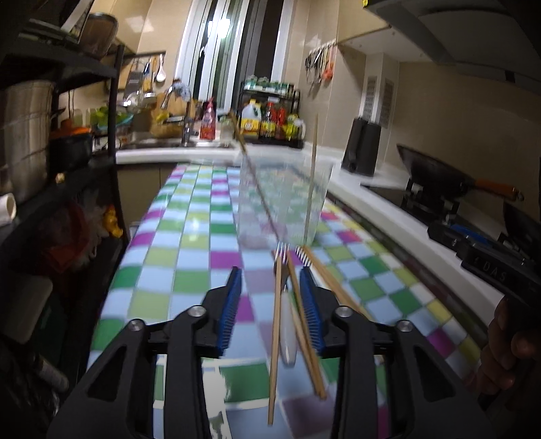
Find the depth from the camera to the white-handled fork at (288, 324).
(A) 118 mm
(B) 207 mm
B

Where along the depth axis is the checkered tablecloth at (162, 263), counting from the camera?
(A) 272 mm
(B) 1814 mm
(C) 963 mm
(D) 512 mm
A

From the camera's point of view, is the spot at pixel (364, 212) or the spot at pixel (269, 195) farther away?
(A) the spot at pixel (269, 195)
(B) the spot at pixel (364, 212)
B

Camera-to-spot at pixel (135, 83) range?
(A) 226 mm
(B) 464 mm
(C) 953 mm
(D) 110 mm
C

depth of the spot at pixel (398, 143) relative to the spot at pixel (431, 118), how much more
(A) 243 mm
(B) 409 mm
A

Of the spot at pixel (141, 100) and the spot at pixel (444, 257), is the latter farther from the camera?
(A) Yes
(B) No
B

